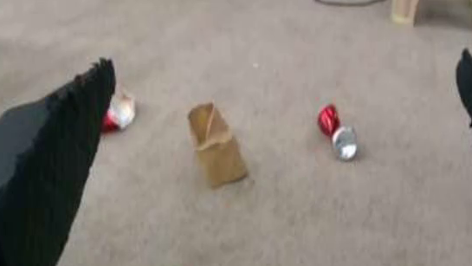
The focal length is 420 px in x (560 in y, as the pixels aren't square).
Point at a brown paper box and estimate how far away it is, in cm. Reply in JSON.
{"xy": [216, 146], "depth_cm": 84.1}
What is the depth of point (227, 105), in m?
1.145
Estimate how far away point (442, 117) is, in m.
1.066
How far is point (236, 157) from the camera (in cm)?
86.1
